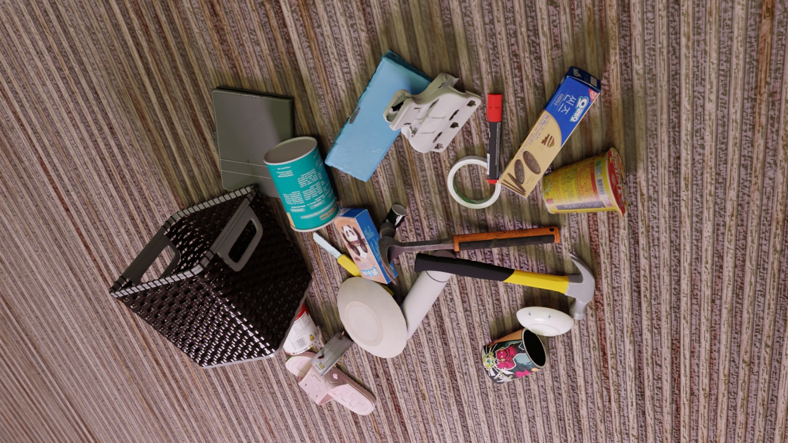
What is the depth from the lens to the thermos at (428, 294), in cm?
111.5
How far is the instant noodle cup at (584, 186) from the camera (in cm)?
88.8
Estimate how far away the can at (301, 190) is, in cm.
103.3
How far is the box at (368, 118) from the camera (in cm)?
97.1
